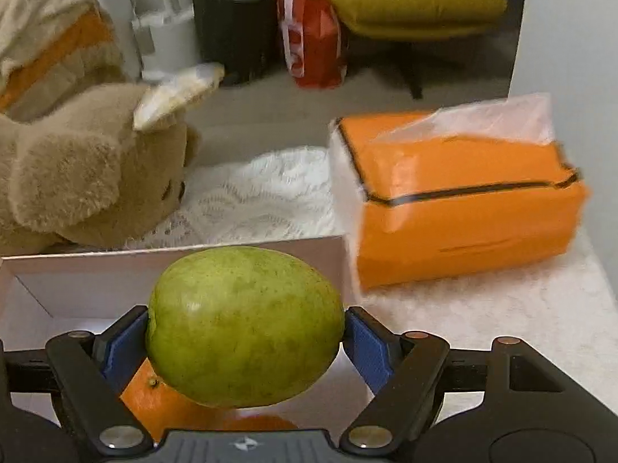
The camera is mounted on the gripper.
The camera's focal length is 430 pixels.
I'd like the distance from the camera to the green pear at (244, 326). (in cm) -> 10.9cm
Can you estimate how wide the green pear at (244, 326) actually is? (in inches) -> 2.3in
